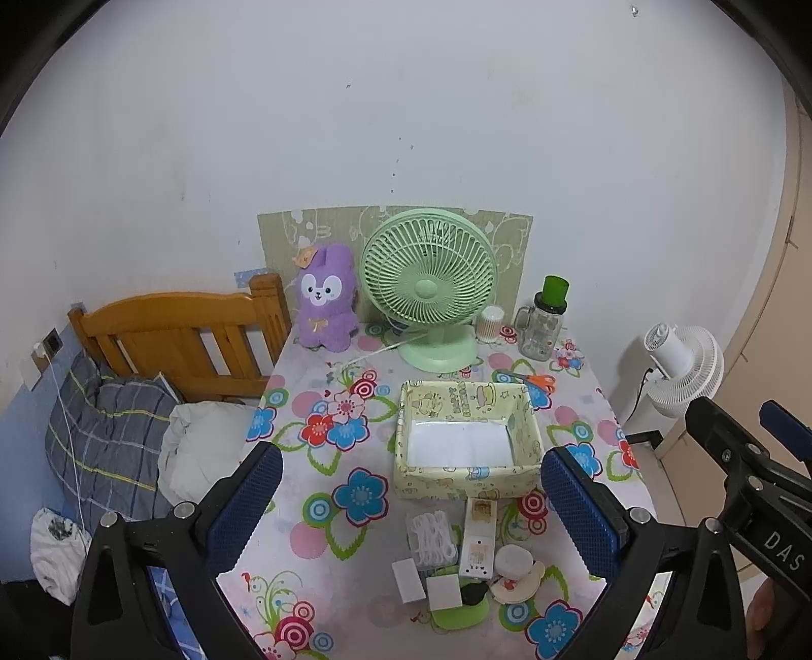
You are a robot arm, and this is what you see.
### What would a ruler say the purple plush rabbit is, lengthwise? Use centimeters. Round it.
22 centimeters

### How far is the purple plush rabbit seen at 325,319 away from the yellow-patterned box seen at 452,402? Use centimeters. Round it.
32 centimeters

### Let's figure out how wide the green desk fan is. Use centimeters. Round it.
21 centimeters

